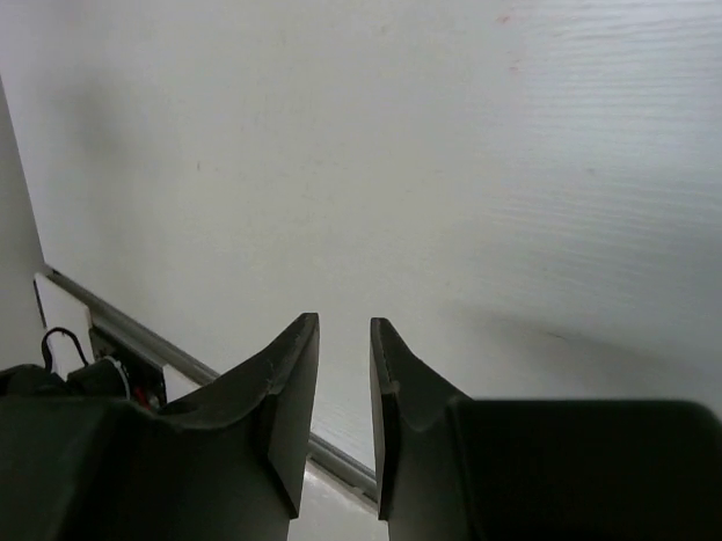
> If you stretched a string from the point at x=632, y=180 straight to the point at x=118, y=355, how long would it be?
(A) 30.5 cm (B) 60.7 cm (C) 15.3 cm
B
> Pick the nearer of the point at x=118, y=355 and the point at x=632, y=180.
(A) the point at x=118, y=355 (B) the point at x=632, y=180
B
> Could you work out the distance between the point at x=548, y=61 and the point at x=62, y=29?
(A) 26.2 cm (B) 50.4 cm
B
